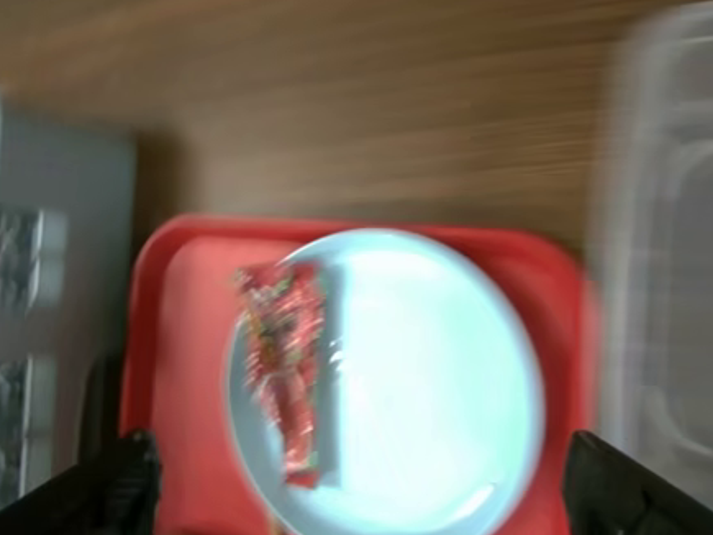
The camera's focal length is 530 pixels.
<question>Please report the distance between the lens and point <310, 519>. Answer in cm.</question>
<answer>The depth of point <310, 519> is 31.3 centimeters.</answer>
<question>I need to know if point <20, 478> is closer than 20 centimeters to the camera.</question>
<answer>no</answer>
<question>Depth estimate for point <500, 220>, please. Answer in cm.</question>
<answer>Point <500, 220> sits 28.8 centimeters from the camera.</answer>
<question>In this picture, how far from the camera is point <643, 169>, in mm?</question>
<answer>In camera coordinates, point <643, 169> has a depth of 259 millimeters.</answer>
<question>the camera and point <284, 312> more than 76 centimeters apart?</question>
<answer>no</answer>
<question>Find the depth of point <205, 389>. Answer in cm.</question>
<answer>In camera coordinates, point <205, 389> has a depth of 36.0 centimeters.</answer>
